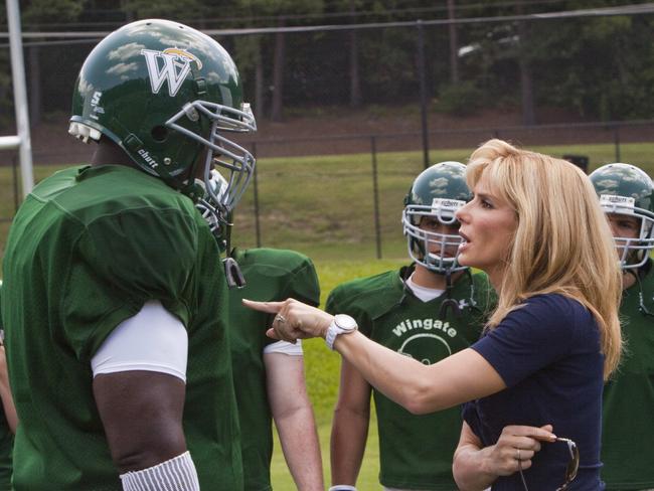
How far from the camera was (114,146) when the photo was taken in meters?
2.38

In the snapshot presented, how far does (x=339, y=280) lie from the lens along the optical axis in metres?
12.9

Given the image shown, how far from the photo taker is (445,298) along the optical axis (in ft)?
13.7

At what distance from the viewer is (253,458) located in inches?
142

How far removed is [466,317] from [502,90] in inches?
675

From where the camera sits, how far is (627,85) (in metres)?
19.1

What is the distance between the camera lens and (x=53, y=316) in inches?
83.7

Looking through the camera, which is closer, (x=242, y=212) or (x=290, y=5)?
(x=242, y=212)

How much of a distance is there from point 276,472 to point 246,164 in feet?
16.5

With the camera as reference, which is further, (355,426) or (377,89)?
(377,89)

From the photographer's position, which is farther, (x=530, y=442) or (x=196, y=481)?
(x=530, y=442)

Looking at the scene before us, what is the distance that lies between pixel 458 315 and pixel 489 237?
1342 millimetres

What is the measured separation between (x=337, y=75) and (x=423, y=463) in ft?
48.0

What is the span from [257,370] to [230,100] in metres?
1.36

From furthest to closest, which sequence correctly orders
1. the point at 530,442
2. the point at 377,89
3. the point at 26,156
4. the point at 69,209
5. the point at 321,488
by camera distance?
the point at 377,89
the point at 26,156
the point at 321,488
the point at 530,442
the point at 69,209

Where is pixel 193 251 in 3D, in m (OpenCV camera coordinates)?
(-0.25, 0.01, 2.11)

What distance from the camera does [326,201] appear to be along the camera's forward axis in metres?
21.7

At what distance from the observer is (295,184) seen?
22.2 metres

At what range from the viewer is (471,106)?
20.6 metres

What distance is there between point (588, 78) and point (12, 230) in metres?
18.2

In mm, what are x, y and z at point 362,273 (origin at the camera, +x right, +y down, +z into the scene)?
(431, 334, 13656)

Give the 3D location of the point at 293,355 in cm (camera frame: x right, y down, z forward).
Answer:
(-11, 35, 364)

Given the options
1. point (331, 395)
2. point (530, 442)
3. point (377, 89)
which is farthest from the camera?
point (377, 89)
